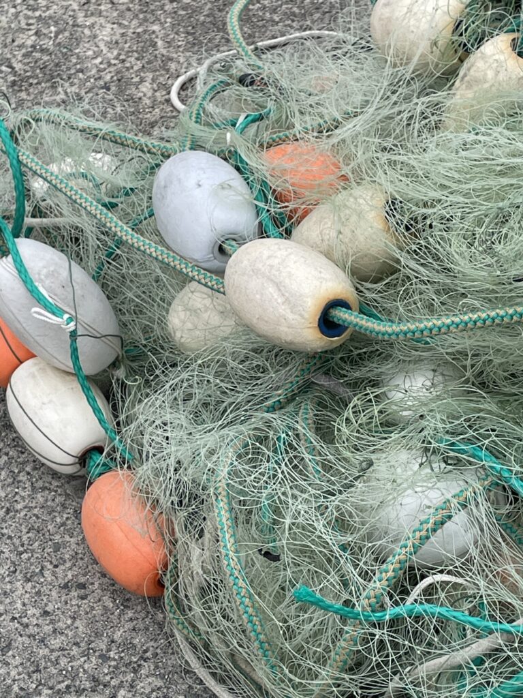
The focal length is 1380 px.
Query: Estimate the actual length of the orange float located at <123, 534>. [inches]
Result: I'd guess 5.0 inches.
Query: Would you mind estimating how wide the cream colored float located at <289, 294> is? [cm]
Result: Looks like 9.3 centimetres.
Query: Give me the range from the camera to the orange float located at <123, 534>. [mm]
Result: It's roughly 1336 millimetres from the lens.
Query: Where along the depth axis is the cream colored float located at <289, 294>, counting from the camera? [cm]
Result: It's roughly 126.9 centimetres from the lens.
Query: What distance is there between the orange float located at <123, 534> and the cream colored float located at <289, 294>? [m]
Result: 0.287 metres or so.
